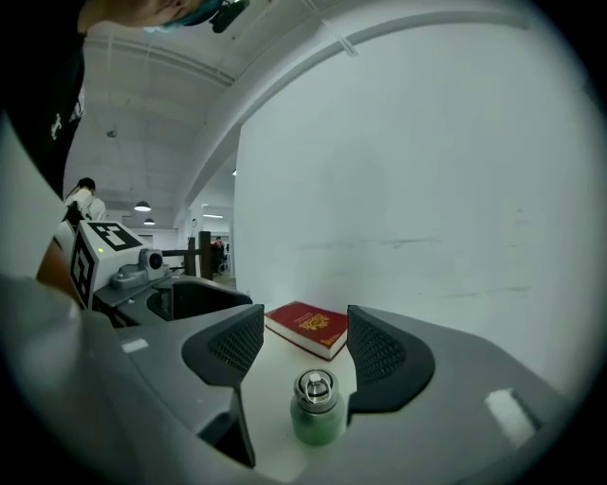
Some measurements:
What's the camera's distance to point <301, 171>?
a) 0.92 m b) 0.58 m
b

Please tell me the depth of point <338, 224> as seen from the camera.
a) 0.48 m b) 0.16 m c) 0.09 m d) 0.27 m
a

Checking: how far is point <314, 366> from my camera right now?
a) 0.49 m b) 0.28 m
b

